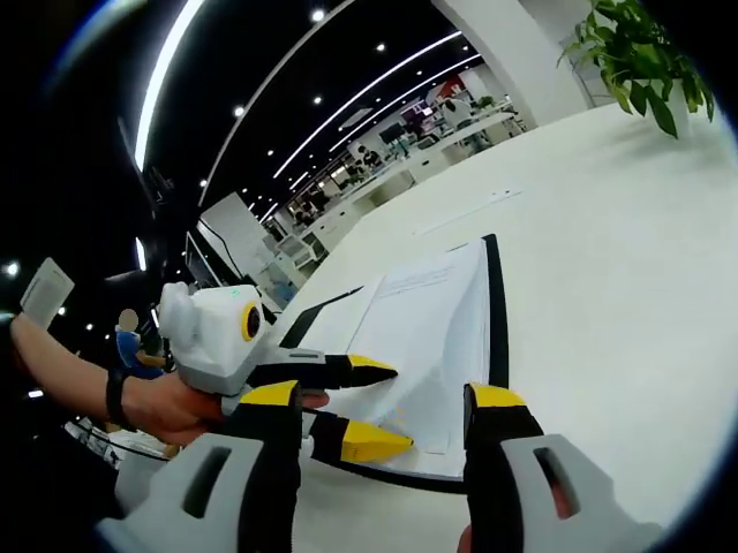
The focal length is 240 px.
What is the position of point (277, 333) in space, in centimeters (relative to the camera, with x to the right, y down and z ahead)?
(-27.0, 13.9, 60.7)

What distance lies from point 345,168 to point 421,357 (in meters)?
5.82

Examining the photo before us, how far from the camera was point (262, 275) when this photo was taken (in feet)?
13.68

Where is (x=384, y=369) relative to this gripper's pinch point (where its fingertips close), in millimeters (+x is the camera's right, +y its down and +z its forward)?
(2, 21, 95)

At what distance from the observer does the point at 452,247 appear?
0.38m

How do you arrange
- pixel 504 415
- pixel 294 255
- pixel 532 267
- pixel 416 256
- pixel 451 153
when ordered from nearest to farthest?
pixel 504 415, pixel 532 267, pixel 416 256, pixel 451 153, pixel 294 255

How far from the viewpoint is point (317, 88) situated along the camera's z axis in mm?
3211

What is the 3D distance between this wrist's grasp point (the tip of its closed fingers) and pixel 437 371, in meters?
0.09

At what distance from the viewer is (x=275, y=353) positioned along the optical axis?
7.99 inches

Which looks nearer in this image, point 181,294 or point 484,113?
point 181,294

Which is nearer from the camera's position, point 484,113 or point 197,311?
point 197,311

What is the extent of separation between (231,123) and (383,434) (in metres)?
4.09

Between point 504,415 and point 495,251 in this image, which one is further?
point 495,251

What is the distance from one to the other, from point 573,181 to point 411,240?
355mm

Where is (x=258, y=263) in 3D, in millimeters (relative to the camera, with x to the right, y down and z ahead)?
(-2236, -352, 4194)

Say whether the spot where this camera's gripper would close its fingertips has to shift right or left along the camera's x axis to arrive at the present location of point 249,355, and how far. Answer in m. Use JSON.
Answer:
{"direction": "left", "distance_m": 0.098}

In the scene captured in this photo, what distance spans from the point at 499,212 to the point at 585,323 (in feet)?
0.90

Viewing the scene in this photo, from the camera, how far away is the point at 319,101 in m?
3.68

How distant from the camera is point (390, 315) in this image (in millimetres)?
318

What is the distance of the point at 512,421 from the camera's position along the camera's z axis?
6.5 cm

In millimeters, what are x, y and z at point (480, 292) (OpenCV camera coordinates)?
(109, 11, 244)

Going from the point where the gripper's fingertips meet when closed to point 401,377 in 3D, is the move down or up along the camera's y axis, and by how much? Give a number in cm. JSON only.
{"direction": "down", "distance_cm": 2.8}

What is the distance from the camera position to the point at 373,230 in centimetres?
81.3

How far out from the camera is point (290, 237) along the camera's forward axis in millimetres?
3236

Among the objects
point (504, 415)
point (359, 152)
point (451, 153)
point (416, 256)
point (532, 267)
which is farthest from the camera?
point (359, 152)

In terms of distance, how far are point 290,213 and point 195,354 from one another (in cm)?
571.9

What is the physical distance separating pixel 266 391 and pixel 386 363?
171mm
